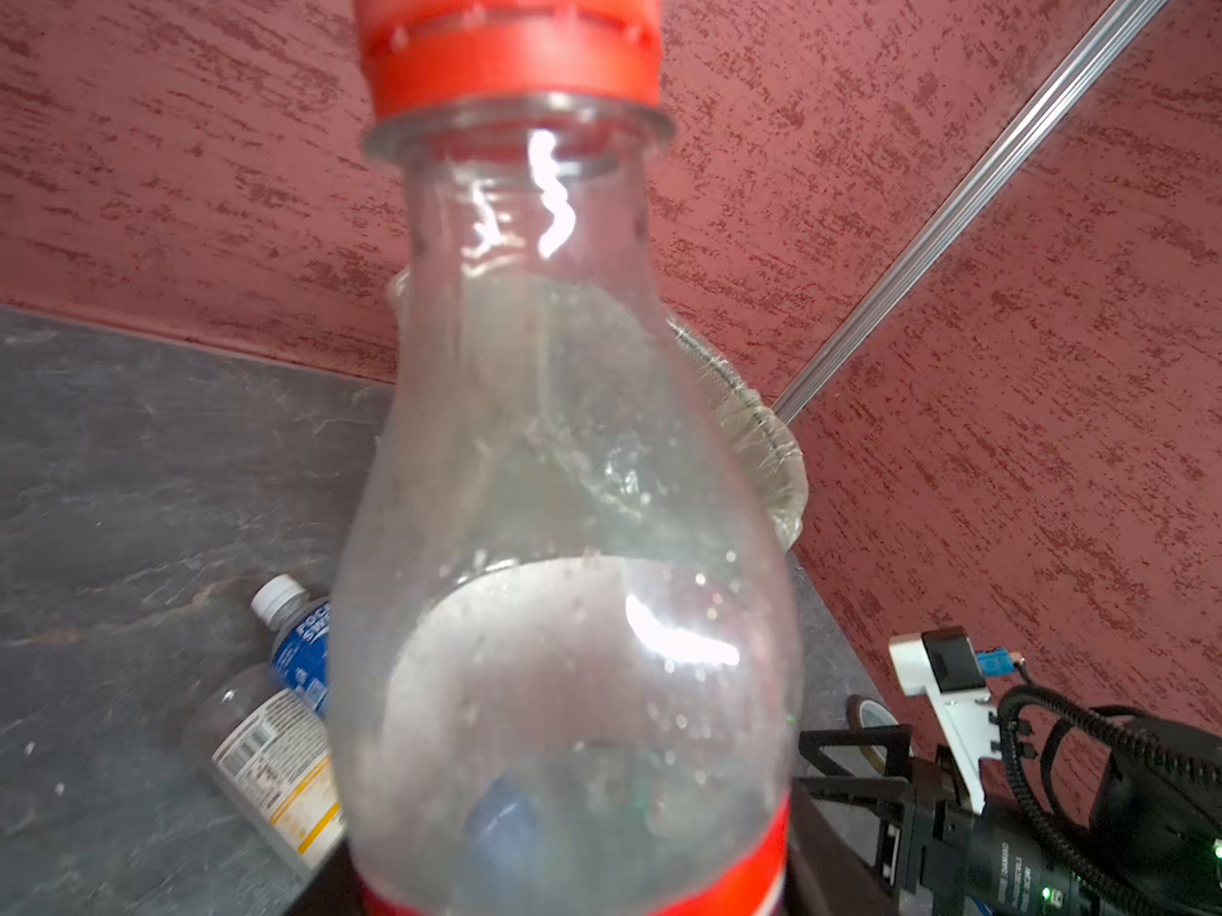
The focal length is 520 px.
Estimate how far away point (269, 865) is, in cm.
31.6
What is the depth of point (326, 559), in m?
0.462
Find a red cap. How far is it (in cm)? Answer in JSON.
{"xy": [452, 45], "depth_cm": 5.6}
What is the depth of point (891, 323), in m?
0.854
